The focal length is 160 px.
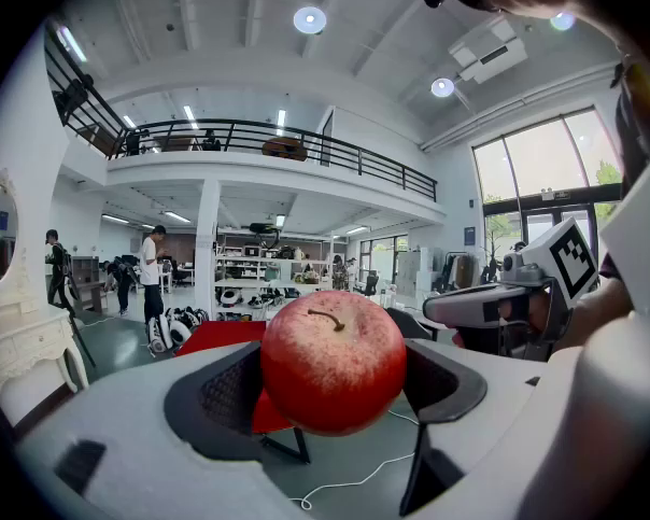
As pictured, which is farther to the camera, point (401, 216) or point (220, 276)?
point (401, 216)

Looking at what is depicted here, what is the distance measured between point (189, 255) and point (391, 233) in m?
8.71

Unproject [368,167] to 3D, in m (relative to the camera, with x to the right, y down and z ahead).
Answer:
(0.967, -2.092, 3.298)

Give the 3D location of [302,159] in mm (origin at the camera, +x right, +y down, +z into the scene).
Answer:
(-440, -1956, 2875)

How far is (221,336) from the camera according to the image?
0.77 metres

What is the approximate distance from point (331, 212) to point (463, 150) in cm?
421.9

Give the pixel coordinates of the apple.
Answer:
(334, 364)

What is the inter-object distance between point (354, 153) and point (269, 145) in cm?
181.5

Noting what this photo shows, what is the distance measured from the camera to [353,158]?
3210 millimetres

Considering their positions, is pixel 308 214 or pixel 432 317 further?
pixel 308 214

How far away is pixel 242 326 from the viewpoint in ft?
3.01

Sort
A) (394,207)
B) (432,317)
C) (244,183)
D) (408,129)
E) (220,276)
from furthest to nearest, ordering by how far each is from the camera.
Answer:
(408,129) > (394,207) > (220,276) > (244,183) > (432,317)

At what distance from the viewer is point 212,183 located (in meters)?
2.12

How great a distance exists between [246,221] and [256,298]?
13.777ft

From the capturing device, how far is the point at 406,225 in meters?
5.14

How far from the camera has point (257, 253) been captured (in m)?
2.65

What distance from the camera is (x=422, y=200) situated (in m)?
3.51

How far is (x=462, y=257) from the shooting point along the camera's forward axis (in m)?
3.10
